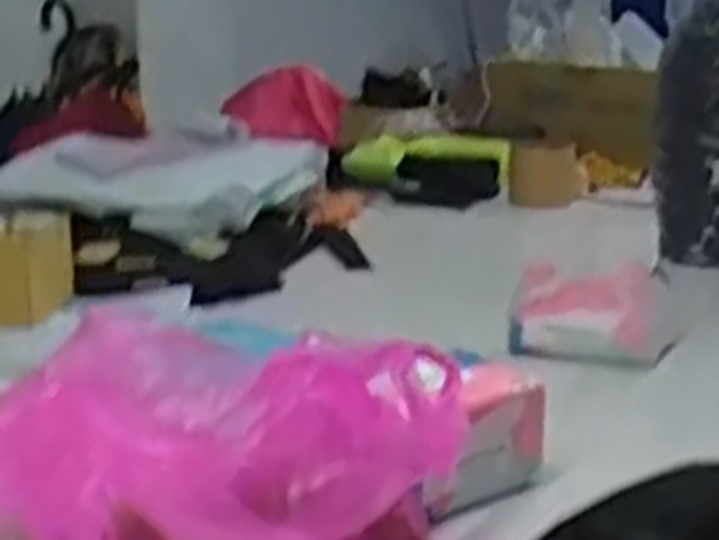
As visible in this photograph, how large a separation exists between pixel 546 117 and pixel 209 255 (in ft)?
2.780

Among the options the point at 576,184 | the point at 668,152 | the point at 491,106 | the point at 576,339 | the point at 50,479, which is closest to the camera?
the point at 50,479

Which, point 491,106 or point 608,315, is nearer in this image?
point 608,315

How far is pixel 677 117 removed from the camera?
139.9 centimetres

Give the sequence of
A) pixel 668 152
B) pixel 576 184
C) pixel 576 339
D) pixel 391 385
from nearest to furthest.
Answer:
pixel 391 385 → pixel 576 339 → pixel 668 152 → pixel 576 184

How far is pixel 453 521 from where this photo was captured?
79.1 centimetres

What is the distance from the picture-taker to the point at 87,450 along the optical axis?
61.4cm

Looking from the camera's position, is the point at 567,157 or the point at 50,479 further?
the point at 567,157

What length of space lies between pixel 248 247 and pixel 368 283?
0.444 ft

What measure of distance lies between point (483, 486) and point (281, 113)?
5.462 feet

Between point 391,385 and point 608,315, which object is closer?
point 391,385

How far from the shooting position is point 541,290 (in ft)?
3.714

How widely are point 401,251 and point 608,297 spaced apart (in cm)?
38.5

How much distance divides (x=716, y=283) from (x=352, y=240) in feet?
1.269

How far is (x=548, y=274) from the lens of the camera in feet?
3.733

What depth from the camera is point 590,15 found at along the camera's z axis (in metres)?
2.149

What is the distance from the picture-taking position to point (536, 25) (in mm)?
2130

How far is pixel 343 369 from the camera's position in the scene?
675 millimetres

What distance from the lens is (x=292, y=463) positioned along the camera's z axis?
64.0 cm

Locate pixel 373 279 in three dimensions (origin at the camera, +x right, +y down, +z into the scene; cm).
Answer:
(1.5, 1.0, 146.8)

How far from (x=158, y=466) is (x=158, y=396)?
6.6 cm

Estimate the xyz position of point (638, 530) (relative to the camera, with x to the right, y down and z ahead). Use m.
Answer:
(0.125, 0.117, 0.614)

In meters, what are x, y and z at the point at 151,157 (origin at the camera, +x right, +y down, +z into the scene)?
(-0.216, -0.117, 1.468)
